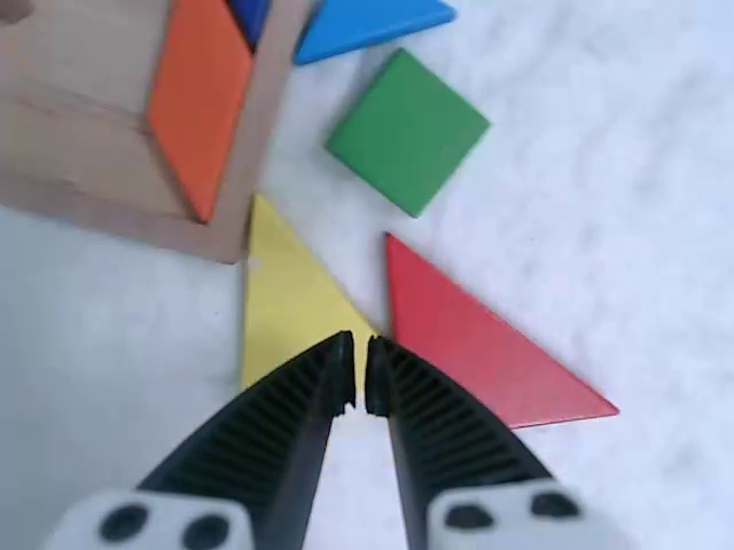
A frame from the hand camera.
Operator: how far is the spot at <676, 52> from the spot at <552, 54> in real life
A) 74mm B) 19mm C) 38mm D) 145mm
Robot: C)
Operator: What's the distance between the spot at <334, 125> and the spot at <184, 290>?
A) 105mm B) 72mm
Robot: B)
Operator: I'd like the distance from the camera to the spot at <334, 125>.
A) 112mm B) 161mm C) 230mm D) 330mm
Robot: B)
